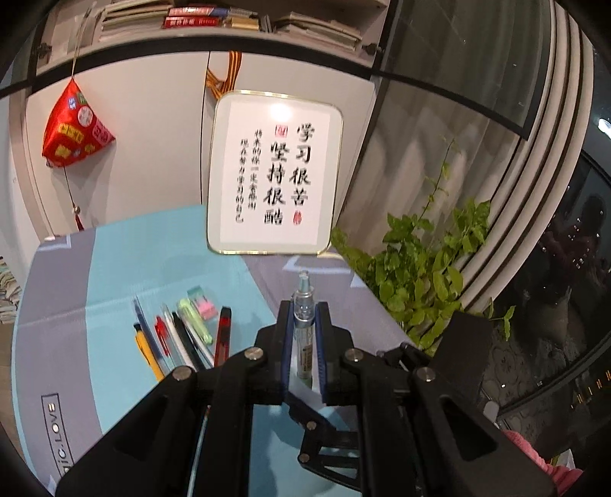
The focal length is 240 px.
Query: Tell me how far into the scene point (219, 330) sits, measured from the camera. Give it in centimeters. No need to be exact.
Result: Looks like 24 centimeters.
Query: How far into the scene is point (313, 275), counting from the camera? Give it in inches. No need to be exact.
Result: 14 inches or so.
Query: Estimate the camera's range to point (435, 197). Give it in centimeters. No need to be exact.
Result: Approximately 62 centimeters.
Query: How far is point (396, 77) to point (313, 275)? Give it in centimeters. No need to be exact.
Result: About 65 centimeters, straight-line.
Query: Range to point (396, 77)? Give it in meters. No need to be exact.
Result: 0.53 meters.
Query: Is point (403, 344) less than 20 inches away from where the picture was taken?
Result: Yes
